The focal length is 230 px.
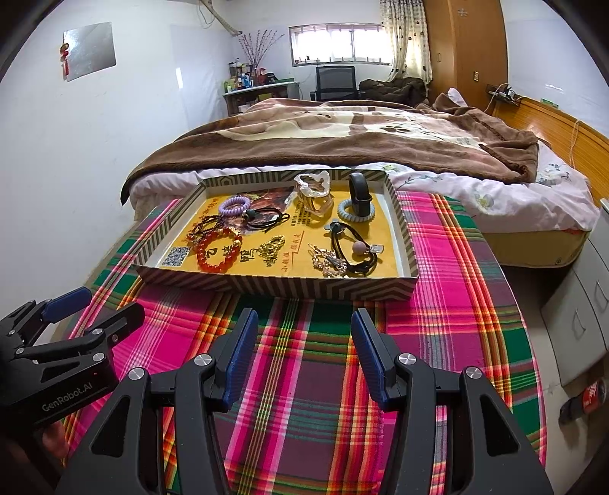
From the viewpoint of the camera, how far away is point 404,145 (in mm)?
710

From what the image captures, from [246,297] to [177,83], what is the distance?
207.1cm

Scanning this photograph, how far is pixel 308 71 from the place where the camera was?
6.693 feet

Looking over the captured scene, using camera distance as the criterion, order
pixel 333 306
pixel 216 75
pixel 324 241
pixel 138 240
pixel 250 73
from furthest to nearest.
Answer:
pixel 250 73
pixel 216 75
pixel 138 240
pixel 324 241
pixel 333 306

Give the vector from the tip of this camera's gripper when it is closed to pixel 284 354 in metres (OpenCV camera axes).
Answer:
(-0.017, 0.047, 0.056)

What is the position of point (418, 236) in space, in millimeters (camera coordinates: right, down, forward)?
(150, -25, 278)

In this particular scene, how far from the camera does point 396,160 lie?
1.920ft

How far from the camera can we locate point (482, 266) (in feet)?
0.740

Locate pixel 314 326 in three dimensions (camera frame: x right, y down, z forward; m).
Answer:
(0.011, 0.064, 0.203)

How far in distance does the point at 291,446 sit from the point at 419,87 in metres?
2.702

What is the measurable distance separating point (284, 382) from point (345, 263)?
13.6 centimetres

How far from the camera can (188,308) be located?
22.8cm

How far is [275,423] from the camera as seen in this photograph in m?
0.141

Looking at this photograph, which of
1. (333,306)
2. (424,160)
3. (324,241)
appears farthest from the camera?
(424,160)

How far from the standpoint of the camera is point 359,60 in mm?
1883

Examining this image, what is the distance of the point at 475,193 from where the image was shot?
47.6 centimetres

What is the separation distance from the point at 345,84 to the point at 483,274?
2.584 m

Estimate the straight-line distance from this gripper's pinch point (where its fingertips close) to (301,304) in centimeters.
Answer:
9.3

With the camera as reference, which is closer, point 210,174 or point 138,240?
point 138,240

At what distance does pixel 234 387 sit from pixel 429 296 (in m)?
0.206

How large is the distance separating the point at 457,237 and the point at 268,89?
2568 mm

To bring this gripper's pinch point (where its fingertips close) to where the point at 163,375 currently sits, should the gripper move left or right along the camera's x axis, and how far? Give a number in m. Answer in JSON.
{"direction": "left", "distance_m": 0.053}

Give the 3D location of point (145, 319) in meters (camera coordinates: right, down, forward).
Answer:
(-0.181, 0.074, 0.219)

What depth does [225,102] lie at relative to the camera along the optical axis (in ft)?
6.755

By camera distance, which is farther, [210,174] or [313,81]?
[313,81]

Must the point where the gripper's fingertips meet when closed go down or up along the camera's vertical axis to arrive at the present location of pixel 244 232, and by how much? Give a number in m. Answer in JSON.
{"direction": "up", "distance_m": 0.068}

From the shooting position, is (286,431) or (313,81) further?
(313,81)
